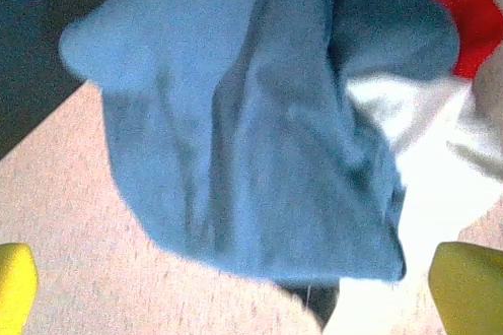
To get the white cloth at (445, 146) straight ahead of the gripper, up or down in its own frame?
Down.
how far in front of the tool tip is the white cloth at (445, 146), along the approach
~0.120 m.
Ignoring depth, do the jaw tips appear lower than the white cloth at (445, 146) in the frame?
Yes.
